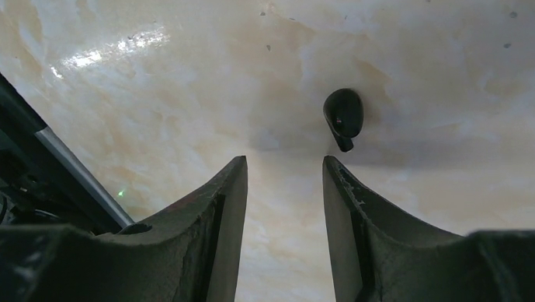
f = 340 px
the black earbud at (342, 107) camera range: 12.6 centimetres
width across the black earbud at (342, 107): 1.4 centimetres
